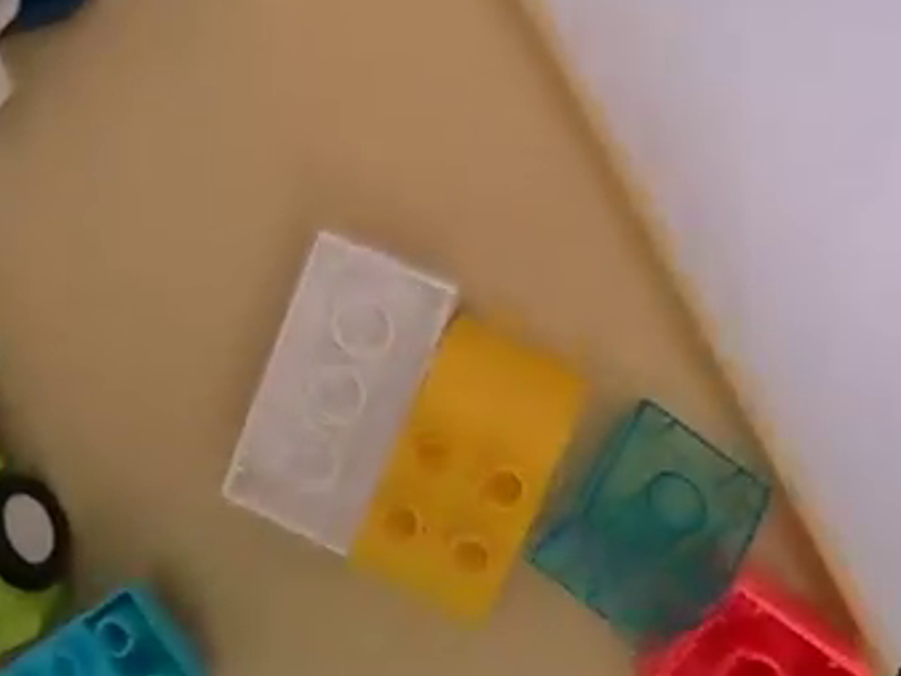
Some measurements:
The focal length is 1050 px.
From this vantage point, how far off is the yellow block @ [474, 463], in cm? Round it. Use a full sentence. From the lens, the yellow block @ [474, 463] is about 21 centimeters away.
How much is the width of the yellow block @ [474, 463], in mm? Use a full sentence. Side to side, the width of the yellow block @ [474, 463] is about 32 millimeters.
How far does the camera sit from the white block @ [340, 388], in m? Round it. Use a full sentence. The white block @ [340, 388] sits 0.23 meters from the camera.
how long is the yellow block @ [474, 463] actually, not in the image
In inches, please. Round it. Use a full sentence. The physical length of the yellow block @ [474, 463] comes to roughly 2 inches.
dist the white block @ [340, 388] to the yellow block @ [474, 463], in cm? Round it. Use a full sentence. The distance of the white block @ [340, 388] from the yellow block @ [474, 463] is about 3 centimeters.
